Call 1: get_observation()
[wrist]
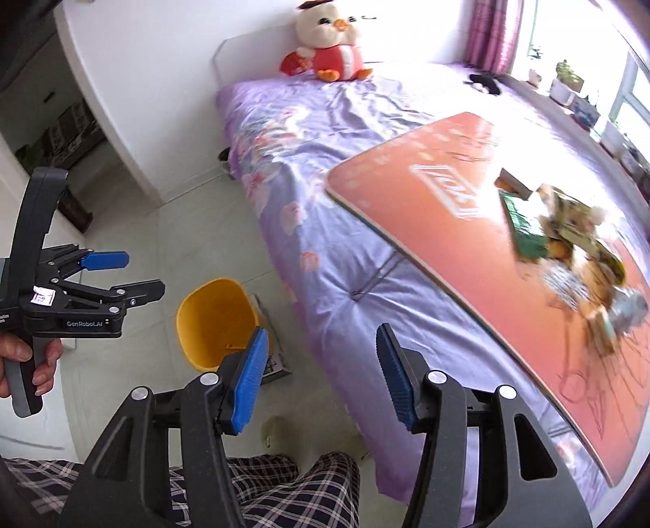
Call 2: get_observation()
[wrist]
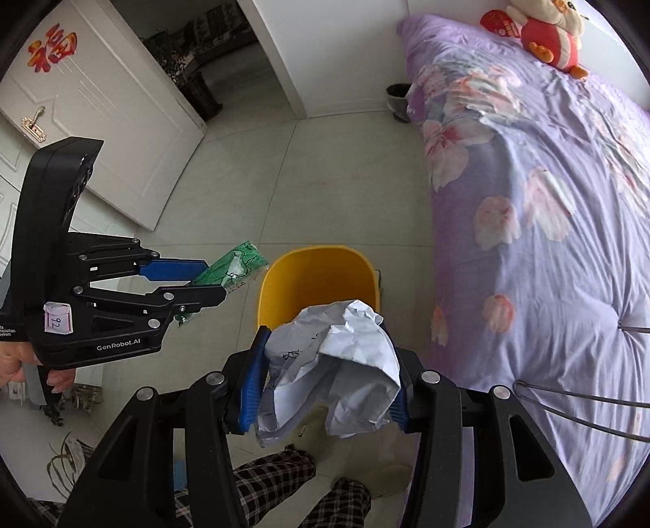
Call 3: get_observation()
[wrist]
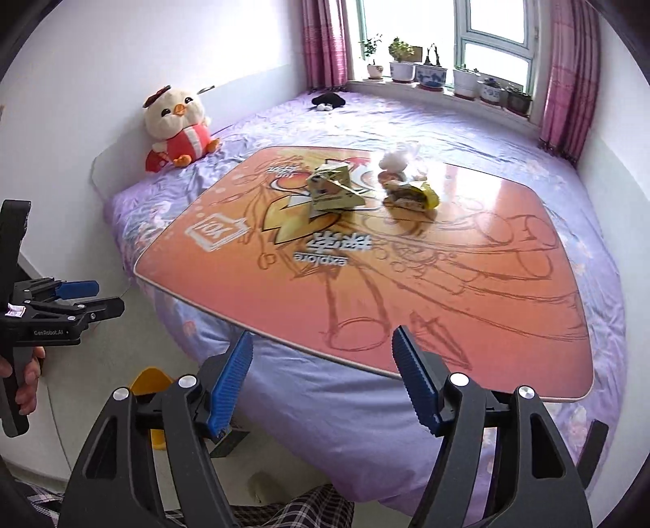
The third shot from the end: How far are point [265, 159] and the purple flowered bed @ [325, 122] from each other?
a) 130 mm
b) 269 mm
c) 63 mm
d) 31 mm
b)
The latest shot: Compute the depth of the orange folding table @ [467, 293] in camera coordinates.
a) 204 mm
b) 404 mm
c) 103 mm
a)
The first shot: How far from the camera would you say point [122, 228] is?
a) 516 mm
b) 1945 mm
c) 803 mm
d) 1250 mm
d)
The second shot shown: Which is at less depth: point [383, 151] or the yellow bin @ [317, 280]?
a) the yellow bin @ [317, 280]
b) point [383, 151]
a)
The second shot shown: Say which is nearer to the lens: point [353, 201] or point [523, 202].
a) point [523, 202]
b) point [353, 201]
a)
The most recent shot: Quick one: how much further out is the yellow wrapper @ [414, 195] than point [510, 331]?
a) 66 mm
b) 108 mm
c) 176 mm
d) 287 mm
b)
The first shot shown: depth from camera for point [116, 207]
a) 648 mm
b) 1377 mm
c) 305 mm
b)
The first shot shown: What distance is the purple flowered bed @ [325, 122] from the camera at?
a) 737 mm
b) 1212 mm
a)
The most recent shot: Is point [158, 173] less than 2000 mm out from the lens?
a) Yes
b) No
a)
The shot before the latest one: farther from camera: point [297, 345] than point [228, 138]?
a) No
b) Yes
a)
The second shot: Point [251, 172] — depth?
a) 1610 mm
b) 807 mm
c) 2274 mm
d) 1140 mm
d)
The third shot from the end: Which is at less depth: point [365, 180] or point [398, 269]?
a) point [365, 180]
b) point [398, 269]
a)
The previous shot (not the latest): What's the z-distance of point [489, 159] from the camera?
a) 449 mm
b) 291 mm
b)
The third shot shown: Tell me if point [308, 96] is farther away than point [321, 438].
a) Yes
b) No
a)
